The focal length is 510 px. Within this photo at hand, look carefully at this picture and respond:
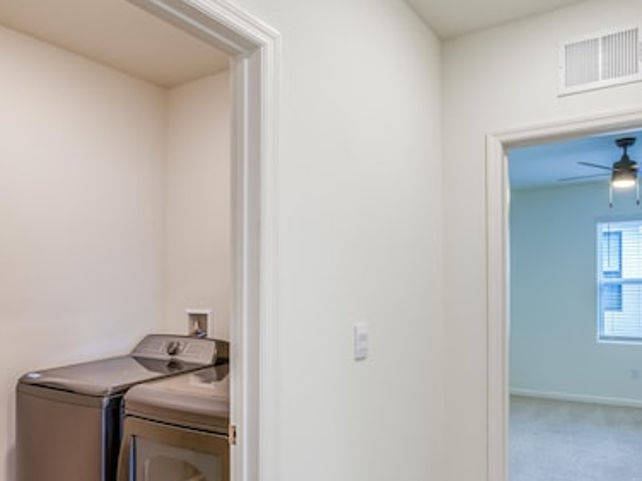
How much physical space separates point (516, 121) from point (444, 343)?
1114mm

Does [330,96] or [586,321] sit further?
[586,321]

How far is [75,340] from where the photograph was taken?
2812 mm

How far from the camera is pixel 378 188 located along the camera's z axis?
205 centimetres

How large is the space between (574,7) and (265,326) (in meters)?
1.96

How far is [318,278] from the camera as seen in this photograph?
171 cm

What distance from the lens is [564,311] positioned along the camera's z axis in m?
5.76

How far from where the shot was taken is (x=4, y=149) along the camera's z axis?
8.67ft

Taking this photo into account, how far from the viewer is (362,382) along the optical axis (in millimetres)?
1901

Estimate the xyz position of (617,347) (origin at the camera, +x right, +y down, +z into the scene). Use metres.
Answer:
(3.34, 1.20, 5.39)

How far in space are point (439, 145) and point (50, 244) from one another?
6.62 ft

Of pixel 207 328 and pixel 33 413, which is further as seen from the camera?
pixel 207 328

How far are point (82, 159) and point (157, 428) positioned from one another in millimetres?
1673

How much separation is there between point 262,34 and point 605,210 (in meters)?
5.24

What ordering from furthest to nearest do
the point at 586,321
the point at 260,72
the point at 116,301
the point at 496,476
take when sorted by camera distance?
the point at 586,321, the point at 116,301, the point at 496,476, the point at 260,72

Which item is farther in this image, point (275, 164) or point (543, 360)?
point (543, 360)

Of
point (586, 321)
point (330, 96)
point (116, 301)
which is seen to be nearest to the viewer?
point (330, 96)

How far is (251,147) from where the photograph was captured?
1522mm

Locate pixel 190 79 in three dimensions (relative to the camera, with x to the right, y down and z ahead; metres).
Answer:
(-0.75, -0.94, 3.22)

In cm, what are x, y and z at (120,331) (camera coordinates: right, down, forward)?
(-111, 52, 300)

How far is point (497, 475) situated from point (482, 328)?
698 millimetres

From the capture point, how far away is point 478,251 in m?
2.42

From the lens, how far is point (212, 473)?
1.72 metres
